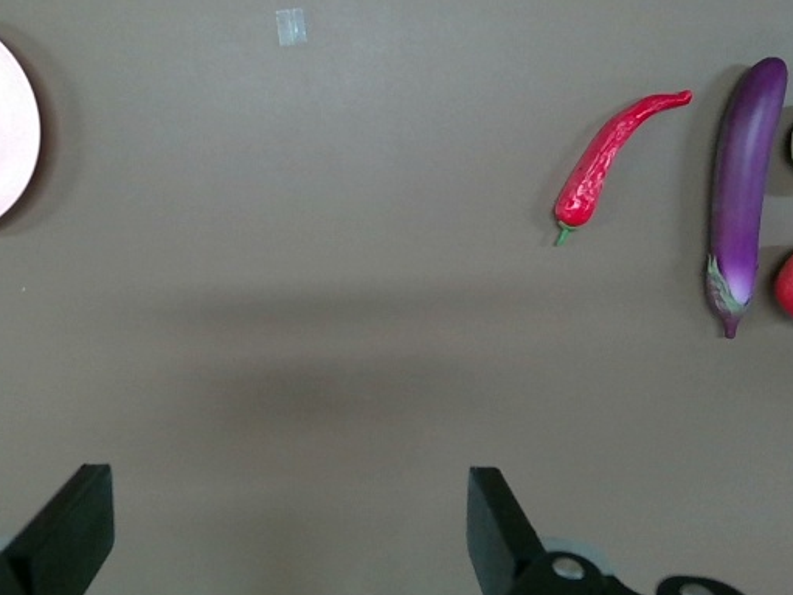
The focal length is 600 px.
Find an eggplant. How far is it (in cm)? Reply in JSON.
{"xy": [751, 117], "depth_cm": 50.4}
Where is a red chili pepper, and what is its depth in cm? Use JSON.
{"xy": [582, 190], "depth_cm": 52.6}
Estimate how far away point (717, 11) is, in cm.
52.3
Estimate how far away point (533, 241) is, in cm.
55.8
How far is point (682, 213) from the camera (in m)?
0.55
